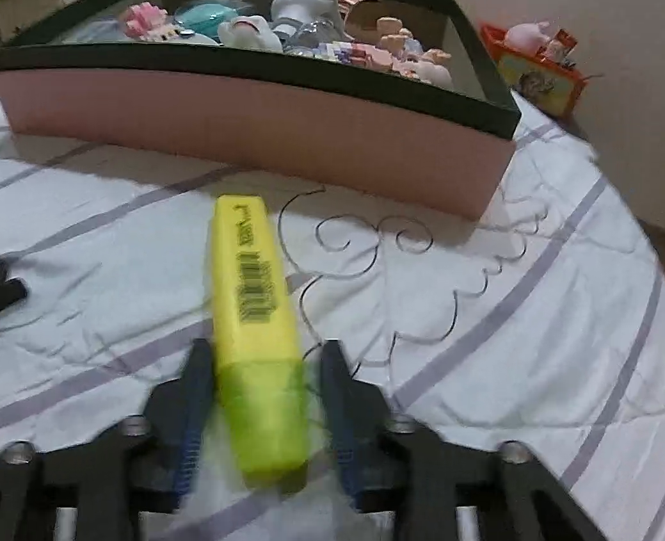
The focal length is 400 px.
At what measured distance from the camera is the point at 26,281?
0.391 feet

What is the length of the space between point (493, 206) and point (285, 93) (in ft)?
0.374

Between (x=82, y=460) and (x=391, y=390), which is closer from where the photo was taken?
(x=82, y=460)

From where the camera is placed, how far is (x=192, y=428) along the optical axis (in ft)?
0.263

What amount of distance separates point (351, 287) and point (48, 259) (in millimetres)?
120

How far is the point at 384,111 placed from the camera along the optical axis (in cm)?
14.5

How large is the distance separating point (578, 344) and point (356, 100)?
136mm

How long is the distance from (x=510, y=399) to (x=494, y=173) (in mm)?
92

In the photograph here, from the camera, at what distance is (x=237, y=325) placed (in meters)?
0.113

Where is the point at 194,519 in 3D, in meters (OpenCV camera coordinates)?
(-0.034, 0.069, 0.088)

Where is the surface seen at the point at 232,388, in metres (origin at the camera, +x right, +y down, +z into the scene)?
(-0.026, 0.033, 0.102)

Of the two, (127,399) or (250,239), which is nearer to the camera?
(127,399)

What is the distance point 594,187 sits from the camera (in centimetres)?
21.8

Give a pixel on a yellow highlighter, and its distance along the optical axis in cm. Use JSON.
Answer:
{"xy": [256, 306], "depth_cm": 11.9}

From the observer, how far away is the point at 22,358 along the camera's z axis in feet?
0.335

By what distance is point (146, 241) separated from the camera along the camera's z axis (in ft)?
0.467

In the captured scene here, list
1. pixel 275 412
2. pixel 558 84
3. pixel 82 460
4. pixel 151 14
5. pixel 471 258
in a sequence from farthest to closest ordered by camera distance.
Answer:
1. pixel 558 84
2. pixel 151 14
3. pixel 471 258
4. pixel 275 412
5. pixel 82 460

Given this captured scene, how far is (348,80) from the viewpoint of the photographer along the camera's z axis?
13.8 centimetres
